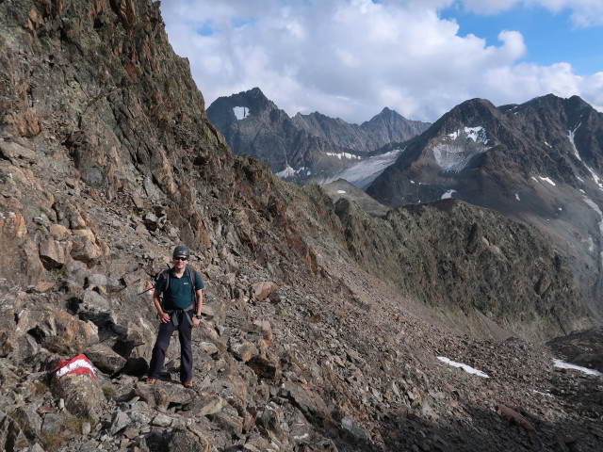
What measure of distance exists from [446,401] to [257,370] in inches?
410

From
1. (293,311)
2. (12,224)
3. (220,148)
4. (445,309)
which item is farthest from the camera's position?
(445,309)

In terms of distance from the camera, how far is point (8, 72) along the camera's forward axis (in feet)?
49.2

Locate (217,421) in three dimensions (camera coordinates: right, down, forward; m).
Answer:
(-1.58, 3.67, 6.95)

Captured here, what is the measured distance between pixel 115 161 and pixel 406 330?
24.2 metres

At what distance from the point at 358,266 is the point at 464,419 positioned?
38502mm

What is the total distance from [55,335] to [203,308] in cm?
501

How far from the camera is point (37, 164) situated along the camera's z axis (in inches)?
547

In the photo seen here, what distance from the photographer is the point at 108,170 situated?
675 inches

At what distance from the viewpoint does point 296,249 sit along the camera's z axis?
106ft

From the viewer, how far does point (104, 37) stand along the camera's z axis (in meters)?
22.5

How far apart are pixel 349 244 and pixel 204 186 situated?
3662 centimetres

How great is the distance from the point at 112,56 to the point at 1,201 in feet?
57.3

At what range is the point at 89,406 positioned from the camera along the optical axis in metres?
5.86

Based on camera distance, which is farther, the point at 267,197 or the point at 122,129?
the point at 267,197

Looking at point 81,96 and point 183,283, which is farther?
point 81,96

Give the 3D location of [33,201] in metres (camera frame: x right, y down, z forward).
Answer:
(-7.68, -0.69, 10.61)

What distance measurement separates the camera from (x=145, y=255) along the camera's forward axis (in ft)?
41.6

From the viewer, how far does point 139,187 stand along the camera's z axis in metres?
19.3

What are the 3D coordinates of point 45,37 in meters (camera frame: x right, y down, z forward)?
(-13.14, -9.70, 19.02)

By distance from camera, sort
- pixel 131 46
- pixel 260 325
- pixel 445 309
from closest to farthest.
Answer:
1. pixel 260 325
2. pixel 131 46
3. pixel 445 309

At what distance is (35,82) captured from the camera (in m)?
16.8

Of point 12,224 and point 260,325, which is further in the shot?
point 260,325
